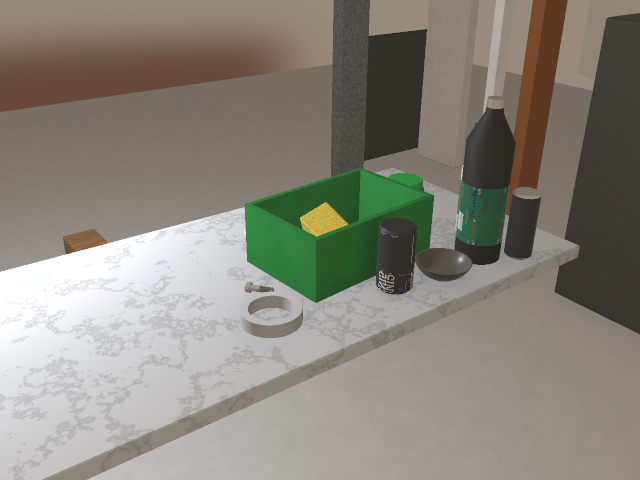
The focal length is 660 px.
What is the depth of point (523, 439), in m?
1.895
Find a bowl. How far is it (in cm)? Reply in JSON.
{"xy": [443, 263], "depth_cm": 125.5}
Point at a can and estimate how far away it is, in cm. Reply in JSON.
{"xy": [396, 255], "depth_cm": 112.6}
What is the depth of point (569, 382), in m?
2.128
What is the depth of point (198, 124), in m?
4.686
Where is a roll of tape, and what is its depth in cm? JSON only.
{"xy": [274, 325], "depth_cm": 103.3}
